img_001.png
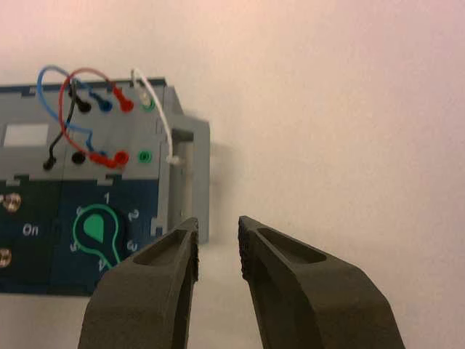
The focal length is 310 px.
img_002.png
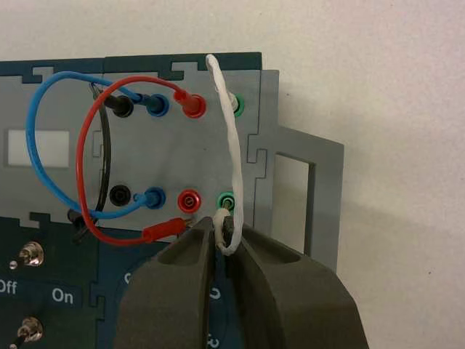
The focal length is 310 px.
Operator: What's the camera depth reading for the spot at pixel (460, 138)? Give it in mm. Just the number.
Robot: 248
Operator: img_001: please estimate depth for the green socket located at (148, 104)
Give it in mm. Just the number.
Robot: 306
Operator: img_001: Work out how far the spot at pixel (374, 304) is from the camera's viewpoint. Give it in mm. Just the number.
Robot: 74
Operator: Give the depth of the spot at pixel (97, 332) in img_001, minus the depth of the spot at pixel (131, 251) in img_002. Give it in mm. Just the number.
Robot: -127
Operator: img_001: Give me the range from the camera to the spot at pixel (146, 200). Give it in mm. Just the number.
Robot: 287
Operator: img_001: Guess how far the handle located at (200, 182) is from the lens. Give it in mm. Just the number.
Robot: 291
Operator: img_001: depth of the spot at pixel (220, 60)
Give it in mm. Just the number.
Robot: 420
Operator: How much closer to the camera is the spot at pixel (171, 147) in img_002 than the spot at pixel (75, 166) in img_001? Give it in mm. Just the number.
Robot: 110
